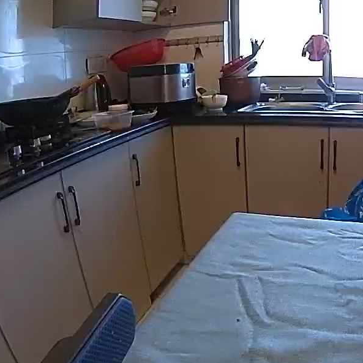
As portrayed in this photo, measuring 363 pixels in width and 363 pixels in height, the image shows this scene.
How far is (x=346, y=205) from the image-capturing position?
1.013 m

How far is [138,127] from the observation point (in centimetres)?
151.1

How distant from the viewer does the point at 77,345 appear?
0.292 feet

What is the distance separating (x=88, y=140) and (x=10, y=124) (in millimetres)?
321

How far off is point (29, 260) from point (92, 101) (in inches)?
41.80

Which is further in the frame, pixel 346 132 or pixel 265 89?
pixel 265 89

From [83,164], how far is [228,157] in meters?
0.706

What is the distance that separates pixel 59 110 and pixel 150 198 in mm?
544

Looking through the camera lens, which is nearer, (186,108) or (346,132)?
(346,132)

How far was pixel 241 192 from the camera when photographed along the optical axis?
169.1 cm

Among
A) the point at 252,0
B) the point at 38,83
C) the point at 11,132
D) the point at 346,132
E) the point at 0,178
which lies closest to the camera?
the point at 0,178

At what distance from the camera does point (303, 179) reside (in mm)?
1542

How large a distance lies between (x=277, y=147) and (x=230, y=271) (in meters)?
1.106

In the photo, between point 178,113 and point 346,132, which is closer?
point 346,132

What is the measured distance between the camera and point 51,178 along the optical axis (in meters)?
1.075

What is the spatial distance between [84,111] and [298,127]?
105.9 cm

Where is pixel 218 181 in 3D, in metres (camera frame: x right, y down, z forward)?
(0.169, 0.000, 1.725)

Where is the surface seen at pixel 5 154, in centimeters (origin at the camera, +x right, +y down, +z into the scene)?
(-61.5, -9.2, 119.5)

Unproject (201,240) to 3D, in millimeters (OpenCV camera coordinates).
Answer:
(97, 291, 1872)

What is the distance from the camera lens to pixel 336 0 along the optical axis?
5.921 feet

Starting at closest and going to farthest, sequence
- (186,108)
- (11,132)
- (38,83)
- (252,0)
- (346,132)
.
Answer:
(11,132), (346,132), (38,83), (186,108), (252,0)

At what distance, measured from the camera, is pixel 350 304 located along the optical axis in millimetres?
420

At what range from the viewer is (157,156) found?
1.646m
